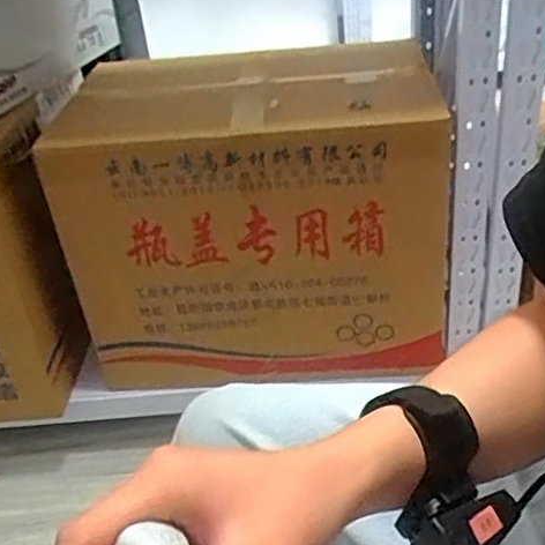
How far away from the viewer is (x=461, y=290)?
110.9 centimetres

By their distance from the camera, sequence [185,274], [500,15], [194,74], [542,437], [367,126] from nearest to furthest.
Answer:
[542,437], [500,15], [367,126], [185,274], [194,74]

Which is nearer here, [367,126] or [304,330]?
[367,126]

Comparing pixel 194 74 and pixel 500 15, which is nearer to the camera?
pixel 500 15

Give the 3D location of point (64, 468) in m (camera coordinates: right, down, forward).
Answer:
(-0.391, 0.368, 1.325)

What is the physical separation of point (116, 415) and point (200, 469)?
1.086 meters

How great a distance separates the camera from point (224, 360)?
4.046 ft

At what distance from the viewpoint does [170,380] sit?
1288 mm

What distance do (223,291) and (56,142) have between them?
33.8 centimetres

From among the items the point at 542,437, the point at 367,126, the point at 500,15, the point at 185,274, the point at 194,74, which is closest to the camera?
the point at 542,437

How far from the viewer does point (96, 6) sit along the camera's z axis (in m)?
1.298

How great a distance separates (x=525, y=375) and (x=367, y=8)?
2.238 metres

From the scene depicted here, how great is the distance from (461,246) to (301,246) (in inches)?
9.52

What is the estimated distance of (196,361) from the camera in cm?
123.8

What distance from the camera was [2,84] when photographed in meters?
1.199

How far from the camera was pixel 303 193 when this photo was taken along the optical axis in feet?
3.371

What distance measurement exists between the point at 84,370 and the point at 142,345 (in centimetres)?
14.3

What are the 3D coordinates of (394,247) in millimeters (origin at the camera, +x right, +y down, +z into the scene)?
(191, -39, 1095)

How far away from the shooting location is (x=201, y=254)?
110.7 centimetres

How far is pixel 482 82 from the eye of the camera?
36.49 inches

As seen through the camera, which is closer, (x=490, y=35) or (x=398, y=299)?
(x=490, y=35)

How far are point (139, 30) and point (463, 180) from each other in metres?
0.942

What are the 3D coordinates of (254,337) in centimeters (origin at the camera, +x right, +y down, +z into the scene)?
(-3.0, 11.0, 117.9)
